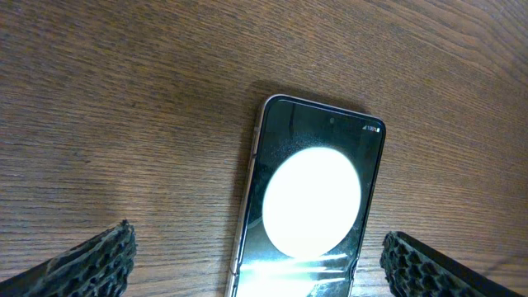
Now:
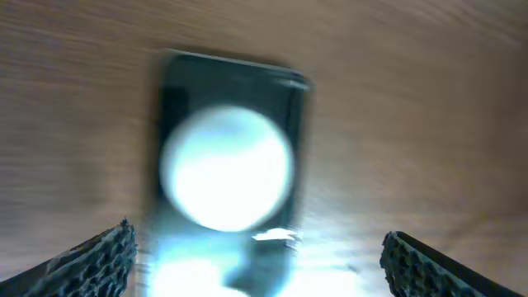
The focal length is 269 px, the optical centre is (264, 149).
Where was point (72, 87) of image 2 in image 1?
[193, 120]
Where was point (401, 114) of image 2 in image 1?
[454, 157]
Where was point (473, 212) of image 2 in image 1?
[506, 253]
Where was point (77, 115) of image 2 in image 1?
[194, 144]
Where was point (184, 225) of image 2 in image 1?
[269, 250]
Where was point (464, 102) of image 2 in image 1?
[508, 149]
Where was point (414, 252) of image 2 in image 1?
on the gripper
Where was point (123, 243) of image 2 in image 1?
on the gripper
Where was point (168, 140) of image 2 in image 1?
[266, 172]
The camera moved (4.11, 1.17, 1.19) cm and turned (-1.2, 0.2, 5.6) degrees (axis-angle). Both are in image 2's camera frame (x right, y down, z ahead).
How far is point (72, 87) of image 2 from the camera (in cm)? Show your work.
Same point in image 1: (193, 120)
Lens distortion: small
With the camera's turn undone = (193, 120) rotated by (1.2, -0.2, -5.6) degrees = (189, 121)
Parallax in x = 189 - 72 = 117 px
Pixels from centre = 189 - 264 = -75 px
Depth = (focal length * move right - pixels from centre * move ahead) / parallax = (269 * 4.11 - (-75) * 1.19) / 117 = (1105.59 - (-89.25)) / 117 = 1194.84 / 117 = 10.2 cm
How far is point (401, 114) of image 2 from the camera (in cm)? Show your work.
Same point in image 1: (454, 157)
Lens distortion: small
With the camera's turn undone = (454, 157) rotated by (1.2, -0.2, -5.6) degrees = (452, 133)
Parallax in x = 452 - 401 = 51 px
Pixels from centre = 452 - 264 = 188 px
Depth = (focal length * move right - pixels from centre * move ahead) / parallax = (269 * 4.11 - 188 * 1.19) / 51 = (1105.59 - 223.72) / 51 = 881.87 / 51 = 17.3 cm
